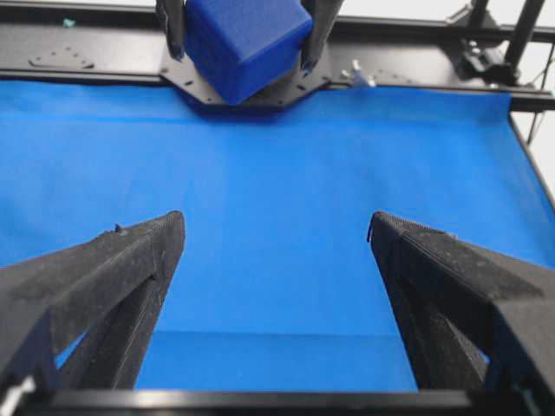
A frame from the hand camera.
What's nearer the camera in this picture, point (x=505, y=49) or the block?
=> the block
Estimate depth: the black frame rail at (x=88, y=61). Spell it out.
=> sixty-three centimetres
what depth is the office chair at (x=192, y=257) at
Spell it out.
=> no office chair in view
